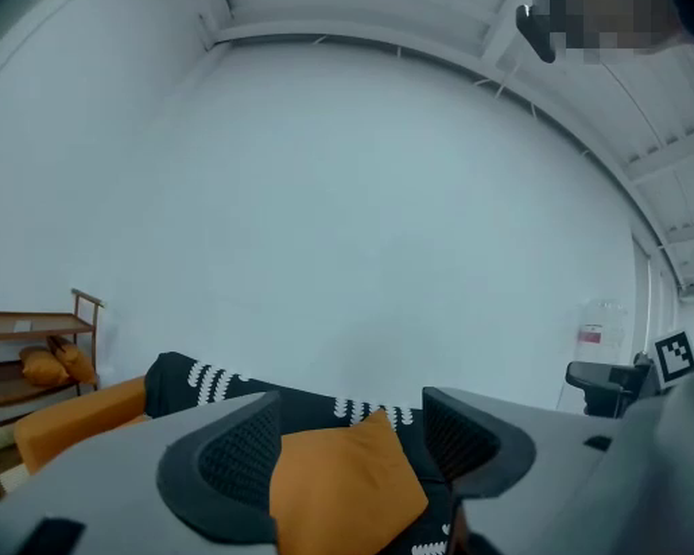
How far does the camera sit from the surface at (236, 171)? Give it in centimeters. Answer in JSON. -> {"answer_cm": 81.7}
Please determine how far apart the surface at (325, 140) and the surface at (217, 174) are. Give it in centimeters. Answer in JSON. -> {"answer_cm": 51.9}
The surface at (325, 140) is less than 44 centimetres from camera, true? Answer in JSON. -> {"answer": false}
